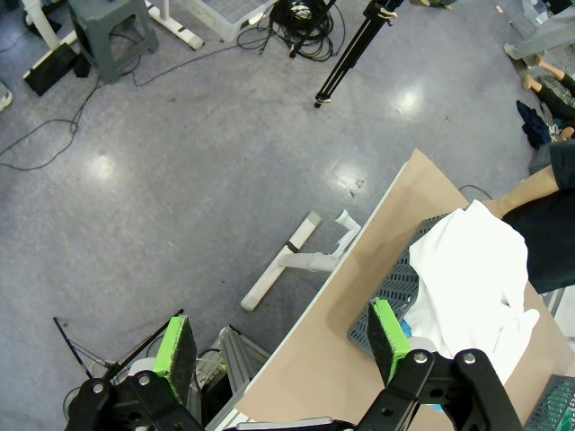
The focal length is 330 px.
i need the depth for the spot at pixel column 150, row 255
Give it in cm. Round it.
About 128 centimeters
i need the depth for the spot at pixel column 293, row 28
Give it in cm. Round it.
About 153 centimeters
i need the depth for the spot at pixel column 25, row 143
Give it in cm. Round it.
About 116 centimeters
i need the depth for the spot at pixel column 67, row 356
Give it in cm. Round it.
About 114 centimeters
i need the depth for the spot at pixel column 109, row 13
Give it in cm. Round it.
About 92 centimeters
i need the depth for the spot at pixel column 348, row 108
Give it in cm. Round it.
About 158 centimeters
